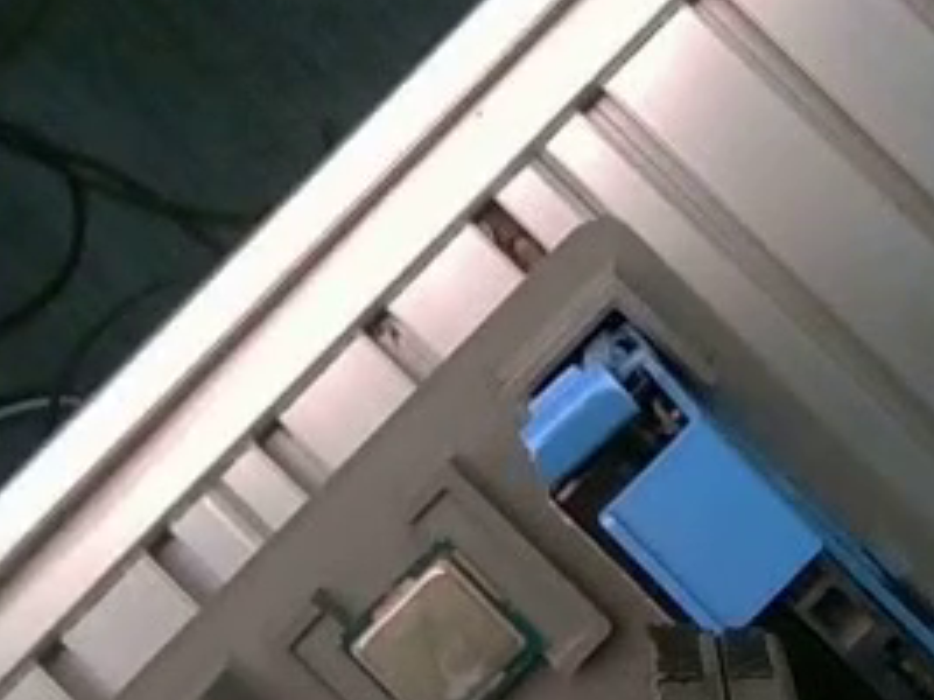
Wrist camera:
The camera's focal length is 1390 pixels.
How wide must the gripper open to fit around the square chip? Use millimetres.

37 mm

